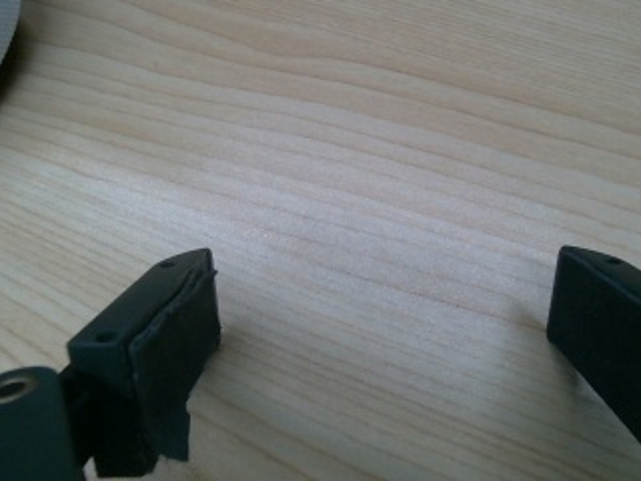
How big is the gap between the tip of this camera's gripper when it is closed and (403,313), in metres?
0.014

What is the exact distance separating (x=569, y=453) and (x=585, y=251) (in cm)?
4.3

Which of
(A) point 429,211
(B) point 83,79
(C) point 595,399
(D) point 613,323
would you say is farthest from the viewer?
(B) point 83,79

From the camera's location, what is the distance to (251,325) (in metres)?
0.106

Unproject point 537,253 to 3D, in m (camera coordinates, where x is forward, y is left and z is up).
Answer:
(0.111, -0.057, -0.003)

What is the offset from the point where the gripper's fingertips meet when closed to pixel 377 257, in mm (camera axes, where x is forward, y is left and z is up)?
(2, 1, 2)

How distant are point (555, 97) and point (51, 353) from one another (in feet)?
0.524

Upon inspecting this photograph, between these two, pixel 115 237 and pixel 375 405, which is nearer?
pixel 375 405

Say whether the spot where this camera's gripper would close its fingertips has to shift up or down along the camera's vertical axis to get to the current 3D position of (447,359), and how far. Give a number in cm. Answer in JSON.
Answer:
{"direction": "down", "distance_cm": 2.1}

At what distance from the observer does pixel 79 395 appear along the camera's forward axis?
0.195 feet

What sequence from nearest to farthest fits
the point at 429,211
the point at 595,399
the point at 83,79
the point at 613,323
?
the point at 613,323 < the point at 595,399 < the point at 429,211 < the point at 83,79

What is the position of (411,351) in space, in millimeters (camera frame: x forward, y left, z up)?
(101, -21, -26)

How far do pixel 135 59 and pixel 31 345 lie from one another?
0.100 m

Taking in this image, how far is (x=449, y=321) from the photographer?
4.08 inches

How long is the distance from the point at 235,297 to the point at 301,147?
50 millimetres

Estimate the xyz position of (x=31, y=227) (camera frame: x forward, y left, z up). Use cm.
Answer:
(12.3, 7.9, 0.4)

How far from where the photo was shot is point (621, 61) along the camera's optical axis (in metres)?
0.141

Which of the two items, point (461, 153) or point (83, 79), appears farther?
point (83, 79)

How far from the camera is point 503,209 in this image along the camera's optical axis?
0.386ft

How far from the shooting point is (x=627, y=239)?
110 millimetres

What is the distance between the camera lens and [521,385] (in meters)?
0.095

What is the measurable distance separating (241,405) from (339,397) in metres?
0.022

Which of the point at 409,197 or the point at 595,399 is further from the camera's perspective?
the point at 409,197

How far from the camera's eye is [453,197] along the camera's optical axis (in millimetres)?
120

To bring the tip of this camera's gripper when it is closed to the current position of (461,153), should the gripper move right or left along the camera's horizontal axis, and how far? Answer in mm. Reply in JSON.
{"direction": "right", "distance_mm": 26}

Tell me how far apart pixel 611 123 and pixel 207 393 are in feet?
0.455

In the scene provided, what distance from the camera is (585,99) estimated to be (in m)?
0.134
